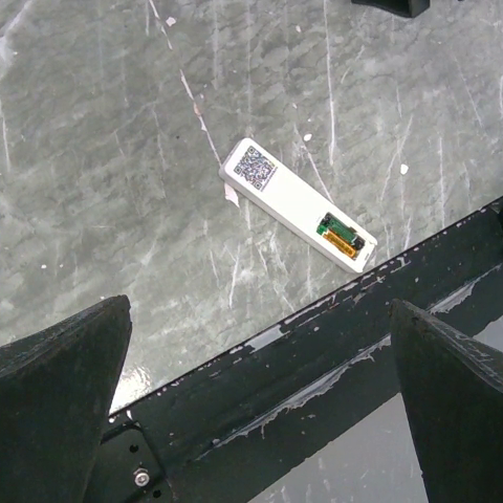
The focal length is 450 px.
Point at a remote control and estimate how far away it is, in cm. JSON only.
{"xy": [284, 195], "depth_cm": 36.3}
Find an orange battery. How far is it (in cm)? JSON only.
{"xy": [346, 246], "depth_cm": 38.9}
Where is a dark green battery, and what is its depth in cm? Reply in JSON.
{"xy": [330, 223], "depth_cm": 38.2}
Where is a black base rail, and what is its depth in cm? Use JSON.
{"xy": [336, 346], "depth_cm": 40.4}
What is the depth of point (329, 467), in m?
0.398
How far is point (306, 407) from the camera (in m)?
0.387
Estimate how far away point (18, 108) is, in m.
0.307
